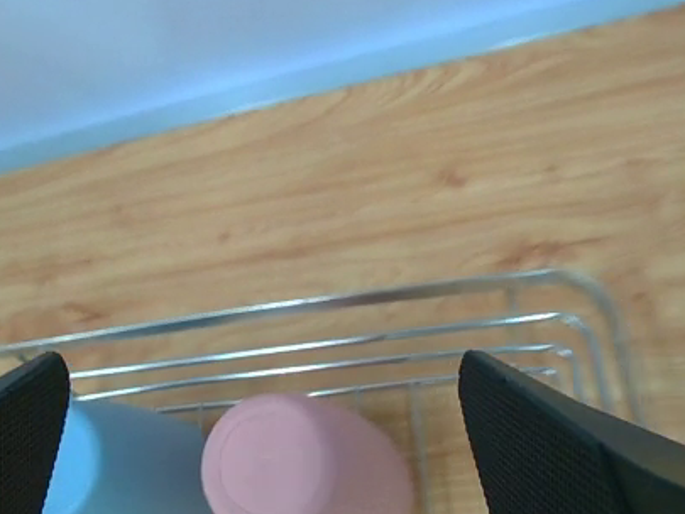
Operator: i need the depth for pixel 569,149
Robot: 40.4 cm.
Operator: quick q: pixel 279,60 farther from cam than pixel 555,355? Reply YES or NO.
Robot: YES
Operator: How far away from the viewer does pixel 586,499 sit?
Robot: Around 9.6 cm.
